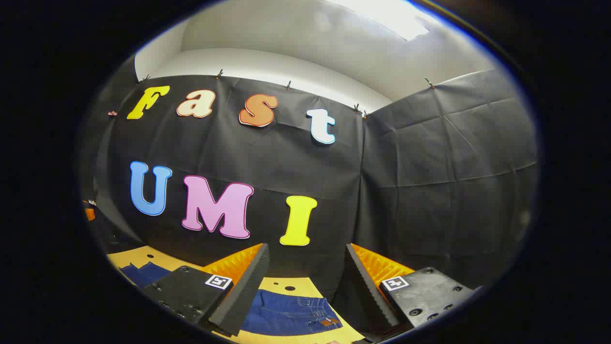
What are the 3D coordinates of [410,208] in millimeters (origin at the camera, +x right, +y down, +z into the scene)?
(557, 216, 667)

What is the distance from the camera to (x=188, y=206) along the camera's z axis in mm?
576

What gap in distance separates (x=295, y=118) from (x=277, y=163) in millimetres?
387

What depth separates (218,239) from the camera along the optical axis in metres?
0.61

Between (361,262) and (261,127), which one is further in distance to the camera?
(261,127)

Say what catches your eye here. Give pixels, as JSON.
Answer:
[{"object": "jeans", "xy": [291, 312]}]

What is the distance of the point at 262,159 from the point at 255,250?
0.74 m

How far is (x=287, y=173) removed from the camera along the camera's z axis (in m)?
0.84

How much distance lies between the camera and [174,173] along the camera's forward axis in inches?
23.34

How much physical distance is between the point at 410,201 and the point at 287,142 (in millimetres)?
799

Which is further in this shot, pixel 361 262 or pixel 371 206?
pixel 371 206

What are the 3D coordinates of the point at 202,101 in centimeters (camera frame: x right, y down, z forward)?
(-65.4, -51.1, 72.6)

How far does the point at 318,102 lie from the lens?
1091mm

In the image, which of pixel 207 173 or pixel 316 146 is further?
pixel 316 146

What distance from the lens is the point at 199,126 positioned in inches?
27.75

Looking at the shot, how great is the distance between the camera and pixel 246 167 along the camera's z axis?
773 mm

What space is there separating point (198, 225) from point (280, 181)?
1.673 feet

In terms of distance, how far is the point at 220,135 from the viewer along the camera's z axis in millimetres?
750
